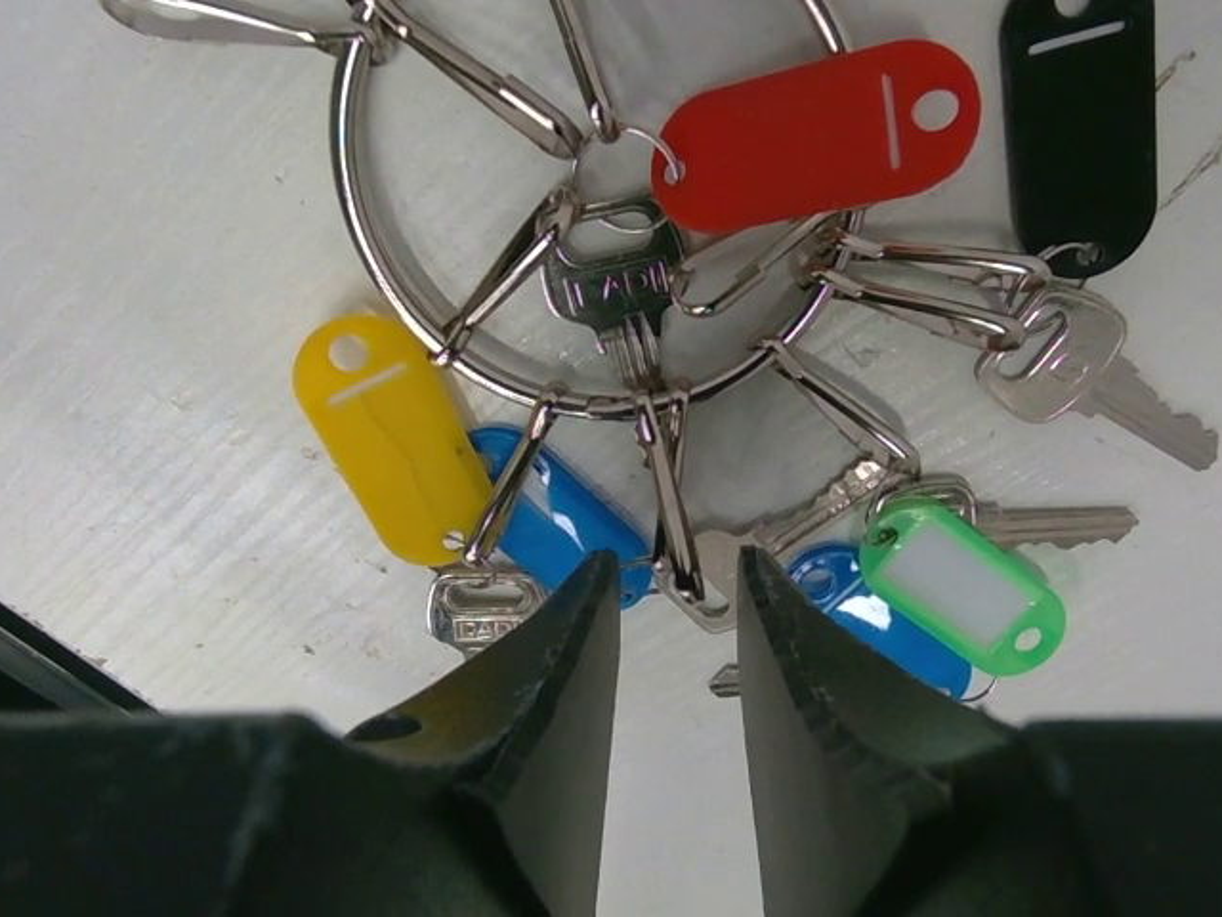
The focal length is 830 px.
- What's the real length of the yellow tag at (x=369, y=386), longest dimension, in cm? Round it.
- 4 cm
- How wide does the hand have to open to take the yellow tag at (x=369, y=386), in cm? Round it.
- 2 cm
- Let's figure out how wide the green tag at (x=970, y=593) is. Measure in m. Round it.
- 0.02 m
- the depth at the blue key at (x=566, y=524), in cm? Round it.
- 16 cm
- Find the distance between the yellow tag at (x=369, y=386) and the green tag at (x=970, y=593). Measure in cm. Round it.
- 12 cm
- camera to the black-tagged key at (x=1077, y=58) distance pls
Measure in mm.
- 123 mm
